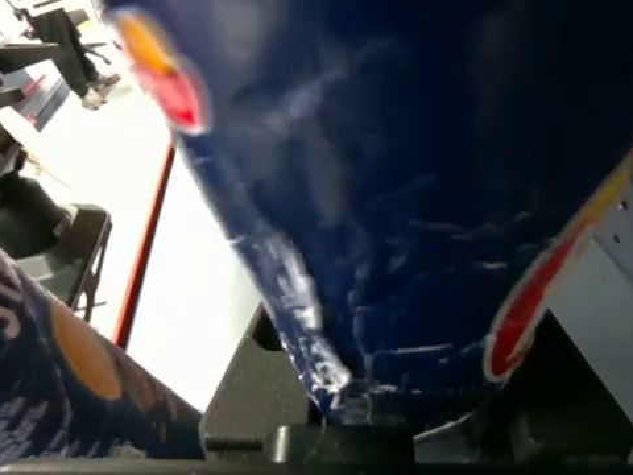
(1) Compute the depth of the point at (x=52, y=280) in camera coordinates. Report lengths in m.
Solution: It's 0.523 meters away.
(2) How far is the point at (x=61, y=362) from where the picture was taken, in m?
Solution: It's roughly 0.145 meters from the lens.
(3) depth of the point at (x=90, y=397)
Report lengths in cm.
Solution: Its depth is about 15.1 centimeters.
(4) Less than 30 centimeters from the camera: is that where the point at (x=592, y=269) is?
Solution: yes
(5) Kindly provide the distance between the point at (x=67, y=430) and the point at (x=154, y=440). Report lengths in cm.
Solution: That's roughly 4.3 centimeters.
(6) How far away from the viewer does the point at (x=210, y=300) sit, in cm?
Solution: About 31.2 centimeters.
